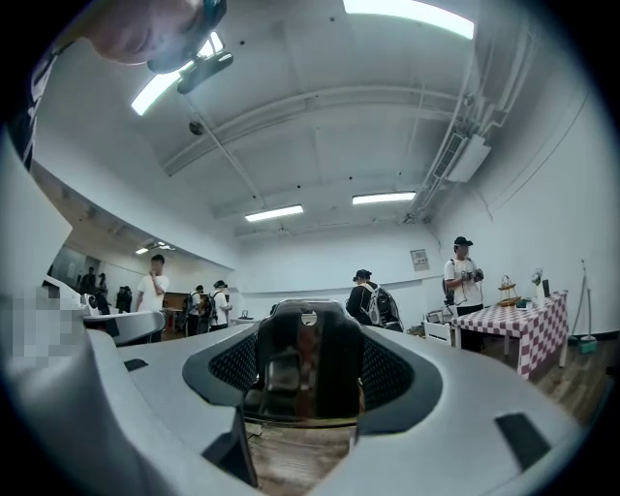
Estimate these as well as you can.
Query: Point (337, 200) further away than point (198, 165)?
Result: yep
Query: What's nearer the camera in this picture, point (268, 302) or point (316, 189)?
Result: point (316, 189)
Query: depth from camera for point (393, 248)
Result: 3.4m
